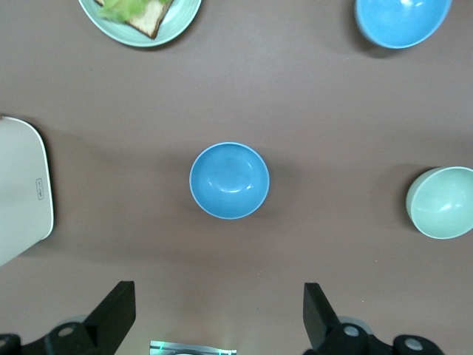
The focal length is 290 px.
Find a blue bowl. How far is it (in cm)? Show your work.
Pixel: (229, 180)
Opposite edges: (189, 180), (269, 180)
Apparent span = 269 - 189 = 80 px
True span ≈ 13.7 cm
Depth = focal length · true span / apparent span = 290 · 13.7 / 80 = 49.7 cm
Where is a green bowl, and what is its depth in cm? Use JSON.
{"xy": [439, 200], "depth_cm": 54.2}
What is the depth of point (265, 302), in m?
0.609
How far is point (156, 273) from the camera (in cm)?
59.0
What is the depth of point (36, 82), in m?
0.485
